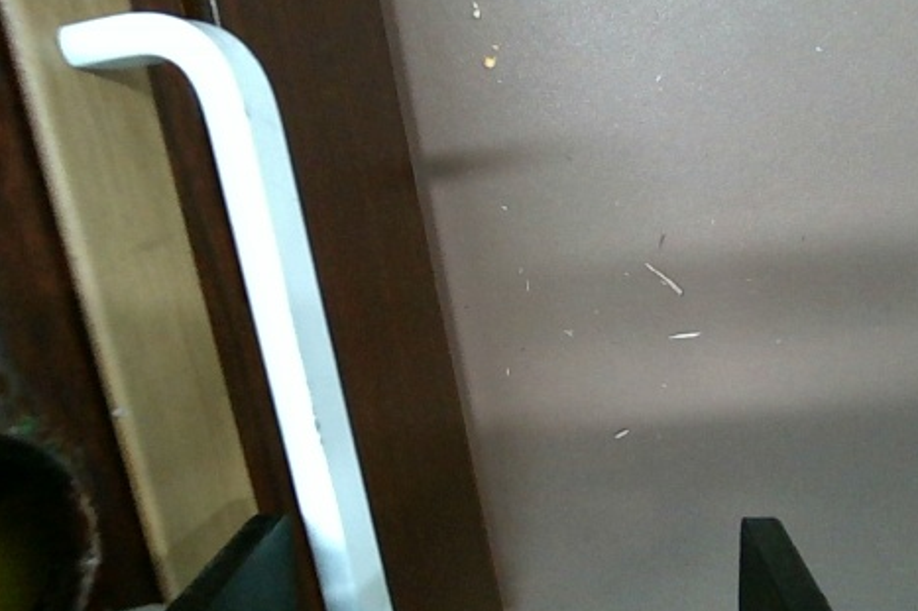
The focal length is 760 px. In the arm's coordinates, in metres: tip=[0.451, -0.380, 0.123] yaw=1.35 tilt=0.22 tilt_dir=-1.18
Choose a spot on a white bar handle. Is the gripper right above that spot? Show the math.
White bar handle: pixel (229, 81)
Going straight down, the gripper lands at: (599, 338)
Gap right in the image ≈ -0.043 m
Gap up in the image ≈ 0.098 m
Image right, in the arm's axes = (cos(yaw), sin(yaw)) = (cos(1.35), sin(1.35)) = (0.219, 0.976)
Image up, in the arm's axes = (-sin(yaw), cos(yaw)) = (-0.976, 0.219)
Move = gap right · image right + gap up · image up = -0.043 · (0.219, 0.976) + 0.098 · (-0.976, 0.219) = (-0.105, -0.021) m
New position = tip + move = (0.451, -0.380) + (-0.105, -0.021) = (0.346, -0.401) m
Length of the move = √((-0.105)² + (-0.021)²) = 0.107 m
Lined up (within 0.02 m)? 0.107 ≥ 0.02, so no
